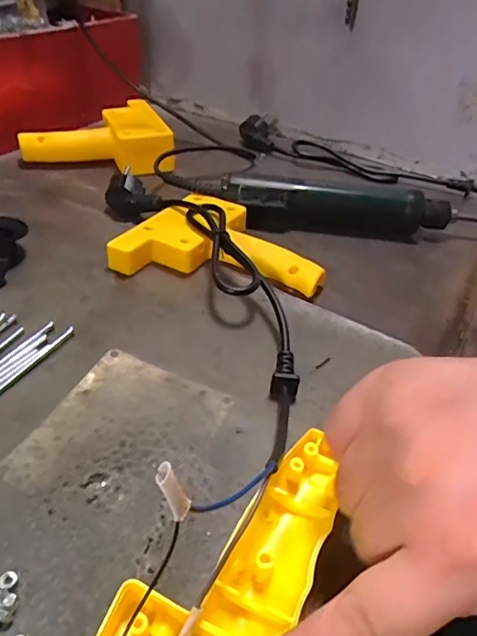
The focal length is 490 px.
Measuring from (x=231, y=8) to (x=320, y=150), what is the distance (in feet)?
0.731

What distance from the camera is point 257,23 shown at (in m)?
0.621

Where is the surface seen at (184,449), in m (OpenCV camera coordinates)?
(-0.029, 0.070, 0.263)

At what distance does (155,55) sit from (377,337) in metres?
0.585

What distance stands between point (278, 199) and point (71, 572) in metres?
0.343

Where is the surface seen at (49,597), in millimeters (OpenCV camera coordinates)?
(-80, 118, 206)

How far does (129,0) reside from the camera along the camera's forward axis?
0.674 metres

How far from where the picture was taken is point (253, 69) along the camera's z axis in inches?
26.21

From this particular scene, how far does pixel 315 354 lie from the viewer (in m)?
0.334

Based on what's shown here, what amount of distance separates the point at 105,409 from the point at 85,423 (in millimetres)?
13

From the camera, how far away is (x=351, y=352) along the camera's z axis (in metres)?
0.339

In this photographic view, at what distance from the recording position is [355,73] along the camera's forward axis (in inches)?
23.43

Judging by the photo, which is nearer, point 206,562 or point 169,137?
point 206,562

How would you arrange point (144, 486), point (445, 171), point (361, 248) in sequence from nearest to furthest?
point (144, 486), point (361, 248), point (445, 171)

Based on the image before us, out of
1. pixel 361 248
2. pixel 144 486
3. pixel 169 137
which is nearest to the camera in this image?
pixel 144 486

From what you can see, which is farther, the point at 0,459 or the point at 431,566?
the point at 0,459

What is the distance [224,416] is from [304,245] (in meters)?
0.224

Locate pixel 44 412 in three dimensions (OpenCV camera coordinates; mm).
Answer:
(-111, 54, 279)

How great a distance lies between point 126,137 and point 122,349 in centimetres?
28.9

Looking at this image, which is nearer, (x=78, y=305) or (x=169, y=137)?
(x=78, y=305)

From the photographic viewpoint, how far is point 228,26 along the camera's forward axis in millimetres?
648

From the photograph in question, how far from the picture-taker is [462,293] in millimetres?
417

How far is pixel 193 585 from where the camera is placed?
8.42 inches
